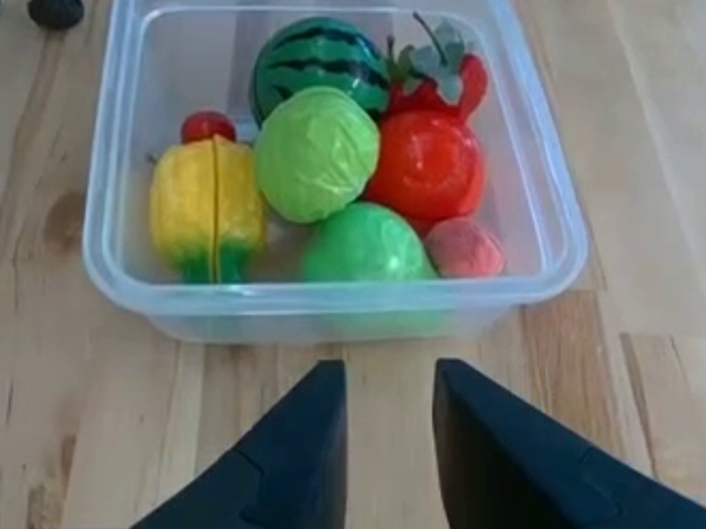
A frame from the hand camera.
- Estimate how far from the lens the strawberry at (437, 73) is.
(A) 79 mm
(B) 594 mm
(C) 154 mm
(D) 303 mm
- D
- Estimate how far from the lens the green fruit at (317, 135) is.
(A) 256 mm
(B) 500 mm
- A
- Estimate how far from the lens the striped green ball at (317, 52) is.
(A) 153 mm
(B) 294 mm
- B
